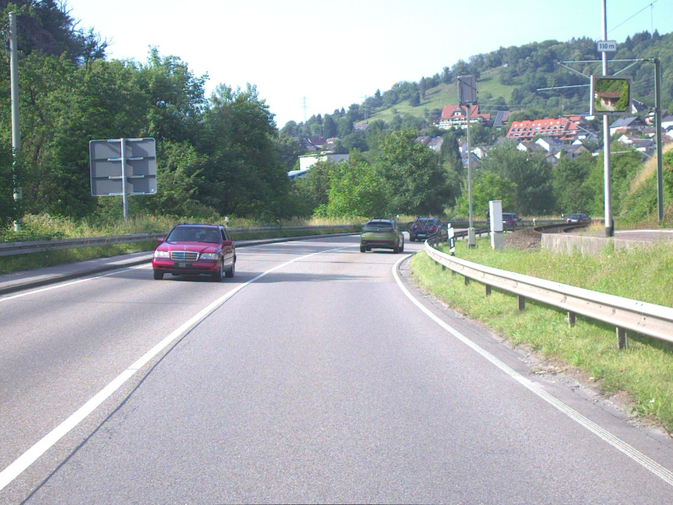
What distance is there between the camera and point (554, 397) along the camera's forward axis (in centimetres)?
1255

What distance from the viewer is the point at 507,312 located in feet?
70.6

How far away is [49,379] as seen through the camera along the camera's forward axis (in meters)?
13.3

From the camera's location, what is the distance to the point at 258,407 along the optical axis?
1164 centimetres

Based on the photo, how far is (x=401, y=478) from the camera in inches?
334

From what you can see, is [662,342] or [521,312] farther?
[521,312]

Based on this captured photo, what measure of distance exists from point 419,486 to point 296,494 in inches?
29.7

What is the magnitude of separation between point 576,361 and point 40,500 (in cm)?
828

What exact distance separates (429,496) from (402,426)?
8.61 ft

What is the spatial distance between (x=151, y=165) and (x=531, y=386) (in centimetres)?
4708

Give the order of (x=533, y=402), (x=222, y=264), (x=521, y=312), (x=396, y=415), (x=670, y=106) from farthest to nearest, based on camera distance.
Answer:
(x=670, y=106)
(x=222, y=264)
(x=521, y=312)
(x=533, y=402)
(x=396, y=415)

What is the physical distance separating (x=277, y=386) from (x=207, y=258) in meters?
23.7

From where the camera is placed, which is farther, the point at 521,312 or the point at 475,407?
the point at 521,312

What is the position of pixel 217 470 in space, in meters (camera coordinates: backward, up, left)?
(-8.71, -1.31, 0.72)

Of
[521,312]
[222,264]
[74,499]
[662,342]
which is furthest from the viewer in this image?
[222,264]

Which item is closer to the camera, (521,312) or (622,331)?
(622,331)

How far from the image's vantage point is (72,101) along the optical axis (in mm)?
79225

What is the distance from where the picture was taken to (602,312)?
15803mm

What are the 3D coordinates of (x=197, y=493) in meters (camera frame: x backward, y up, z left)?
(-7.97, -1.33, 0.77)

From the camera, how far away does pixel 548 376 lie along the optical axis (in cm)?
1417

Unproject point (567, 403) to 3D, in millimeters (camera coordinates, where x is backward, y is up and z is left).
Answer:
(-12166, -1262, -1942)

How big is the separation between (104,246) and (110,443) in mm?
37257

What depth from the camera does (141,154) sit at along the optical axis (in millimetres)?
59110
